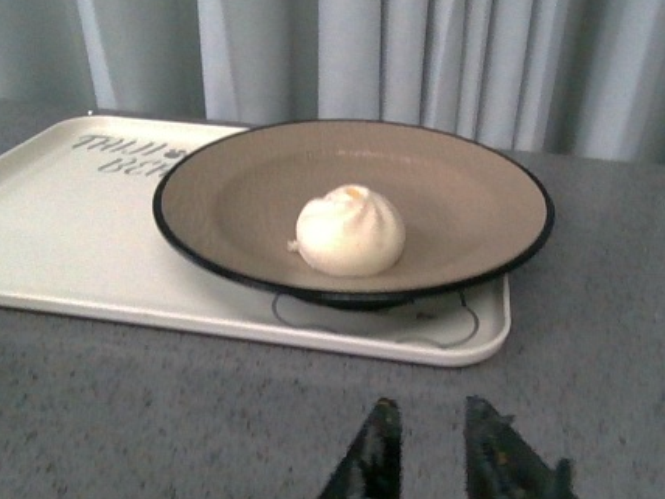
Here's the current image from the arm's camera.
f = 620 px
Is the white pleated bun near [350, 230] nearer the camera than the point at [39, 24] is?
yes

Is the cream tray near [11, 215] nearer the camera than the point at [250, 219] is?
no

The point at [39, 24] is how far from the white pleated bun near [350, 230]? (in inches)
19.4 in

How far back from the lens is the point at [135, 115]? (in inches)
24.9 in

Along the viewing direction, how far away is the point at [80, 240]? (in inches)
16.6 in

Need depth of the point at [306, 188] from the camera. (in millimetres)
430 mm

